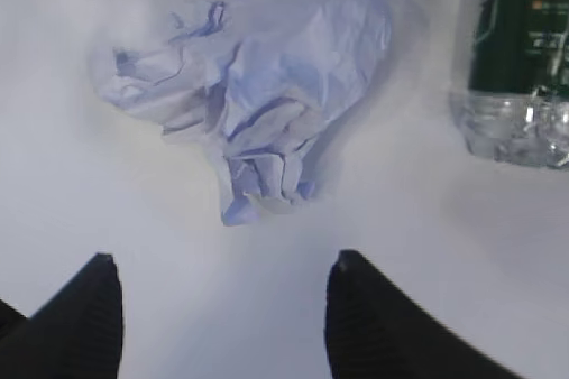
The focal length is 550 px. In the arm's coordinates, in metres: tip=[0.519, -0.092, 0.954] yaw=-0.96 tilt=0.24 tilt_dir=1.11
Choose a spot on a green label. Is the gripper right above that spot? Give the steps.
Green label: pixel (529, 38)
Spot straight below the gripper: (247, 155)
Offset right in the image ≈ 0.105 m
Offset up in the image ≈ 0.049 m
Image right, in the arm's axes = (cos(yaw), sin(yaw)) = (cos(-0.96), sin(-0.96)) = (0.574, -0.819)
Image up, in the arm's axes = (-sin(yaw), cos(yaw)) = (0.819, 0.574)
Move = offset right × image right + offset up × image up = 0.105 × (0.574, -0.819) + 0.049 × (0.819, 0.574) = (0.100, -0.058) m
Target = tip + move = (0.519, -0.092) + (0.100, -0.058) = (0.619, -0.150) m
Length of the move = √(0.100² + (-0.058)²) = 0.116 m
Lined up (within 0.02 m)? 0.116 ≥ 0.02, so no
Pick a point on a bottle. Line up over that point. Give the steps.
Bottle: pixel (523, 100)
Spot straight below the gripper: (247, 155)
Offset right in the image ≈ 0.104 m
Offset up in the image ≈ 0.027 m
Image right, in the arm's axes = (cos(yaw), sin(yaw)) = (cos(-0.96), sin(-0.96)) = (0.574, -0.819)
Image up, in the arm's axes = (-sin(yaw), cos(yaw)) = (0.819, 0.574)
Move = offset right × image right + offset up × image up = 0.104 × (0.574, -0.819) + 0.027 × (0.819, 0.574) = (0.082, -0.070) m
Target = tip + move = (0.519, -0.092) + (0.082, -0.070) = (0.601, -0.162) m
Length of the move = √(0.082² + (-0.070)²) = 0.108 m
Already lined up (within 0.02 m)? 0.108 ≥ 0.02, so no
